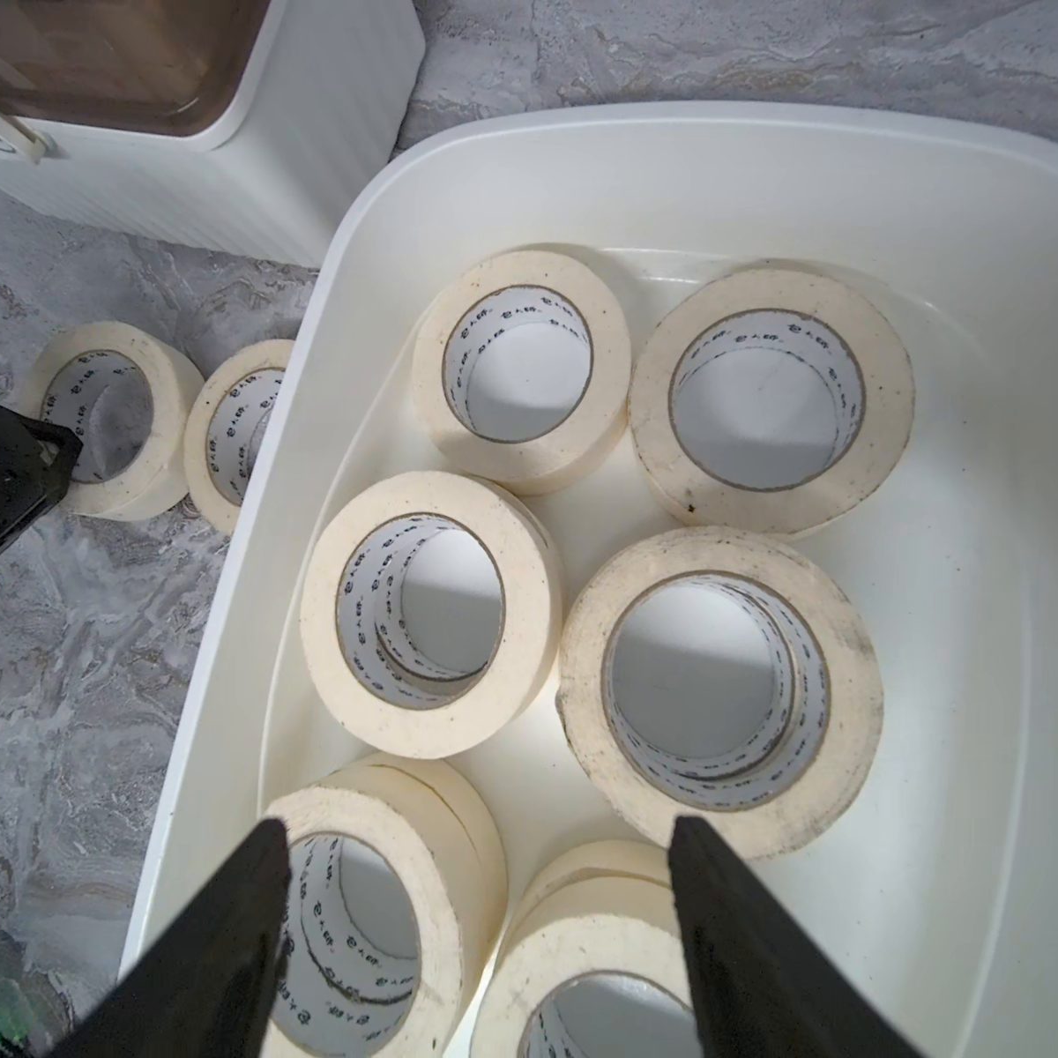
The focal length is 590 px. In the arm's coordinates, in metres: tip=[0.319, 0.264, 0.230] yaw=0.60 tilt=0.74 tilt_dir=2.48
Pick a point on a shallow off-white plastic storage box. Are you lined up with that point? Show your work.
Shallow off-white plastic storage box: pixel (973, 890)
Spot straight below the gripper: (590, 747)
Error right in the image ≈ 0.141 m
Error up in the image ≈ -0.049 m
Image right, in the arm's axes = (cos(yaw), sin(yaw)) = (cos(0.60), sin(0.60)) = (0.825, 0.565)
Image up, in the arm's axes = (-sin(yaw), cos(yaw)) = (-0.565, 0.825)
Move = error right · image right + error up · image up = 0.141 · (0.825, 0.565) + (-0.049) · (-0.565, 0.825) = (0.144, 0.039) m
New position = tip + move = (0.319, 0.264) + (0.144, 0.039) = (0.463, 0.303) m
Distance to move = √(0.144² + 0.039²) = 0.149 m
Lined up (within 0.02 m)? 0.149 ≥ 0.02, so no
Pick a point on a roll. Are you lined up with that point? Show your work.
Roll: pixel (532, 450)
Spot straight below the gripper: (590, 747)
Error right in the image ≈ -0.028 m
Error up in the image ≈ 0.128 m
Image right, in the arm's axes = (cos(yaw), sin(yaw)) = (cos(0.60), sin(0.60)) = (0.825, 0.565)
Image up, in the arm's axes = (-sin(yaw), cos(yaw)) = (-0.565, 0.825)
Move = error right · image right + error up · image up = -0.028 · (0.825, 0.565) + 0.128 · (-0.565, 0.825) = (-0.095, 0.090) m
New position = tip + move = (0.319, 0.264) + (-0.095, 0.090) = (0.224, 0.354) m
Distance to move = √((-0.095)² + 0.090²) = 0.131 m
Lined up (within 0.02 m)? 0.131 ≥ 0.02, so no
